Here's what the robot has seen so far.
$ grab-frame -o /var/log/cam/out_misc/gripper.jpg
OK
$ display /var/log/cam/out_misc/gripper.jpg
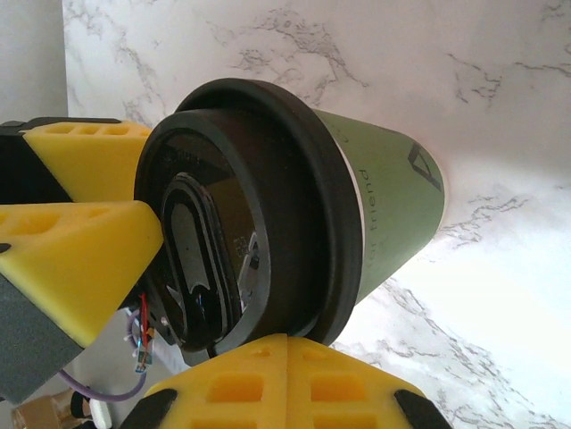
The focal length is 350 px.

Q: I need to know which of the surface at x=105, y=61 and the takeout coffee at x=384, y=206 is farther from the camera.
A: the surface at x=105, y=61
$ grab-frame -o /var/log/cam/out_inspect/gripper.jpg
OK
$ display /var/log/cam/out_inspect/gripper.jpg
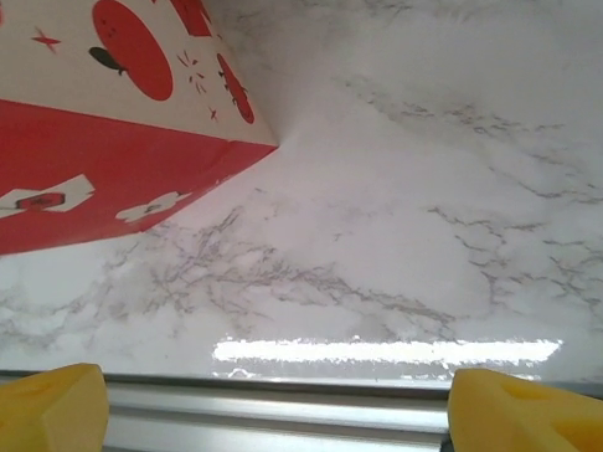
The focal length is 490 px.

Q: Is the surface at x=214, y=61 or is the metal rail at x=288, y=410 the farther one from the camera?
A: the metal rail at x=288, y=410
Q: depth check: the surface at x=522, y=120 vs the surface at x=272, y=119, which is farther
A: the surface at x=272, y=119
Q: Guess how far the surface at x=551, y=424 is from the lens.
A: 2.8in
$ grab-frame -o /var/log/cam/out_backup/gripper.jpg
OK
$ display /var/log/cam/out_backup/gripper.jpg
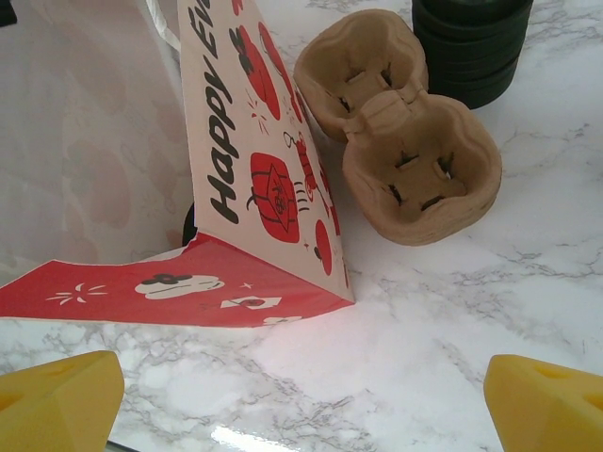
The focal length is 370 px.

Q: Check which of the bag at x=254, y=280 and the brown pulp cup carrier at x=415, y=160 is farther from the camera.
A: the brown pulp cup carrier
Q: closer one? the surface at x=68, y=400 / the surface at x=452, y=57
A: the surface at x=68, y=400
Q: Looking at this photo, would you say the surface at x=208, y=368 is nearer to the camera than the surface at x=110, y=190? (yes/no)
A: no
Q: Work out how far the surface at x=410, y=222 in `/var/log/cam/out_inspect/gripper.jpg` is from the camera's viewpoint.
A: 9.7in
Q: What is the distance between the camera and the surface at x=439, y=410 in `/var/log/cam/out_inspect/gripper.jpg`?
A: 9.8in
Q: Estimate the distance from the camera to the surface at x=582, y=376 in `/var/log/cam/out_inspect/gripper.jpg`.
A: 8.9in
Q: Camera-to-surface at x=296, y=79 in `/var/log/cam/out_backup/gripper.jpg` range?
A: 13.4in
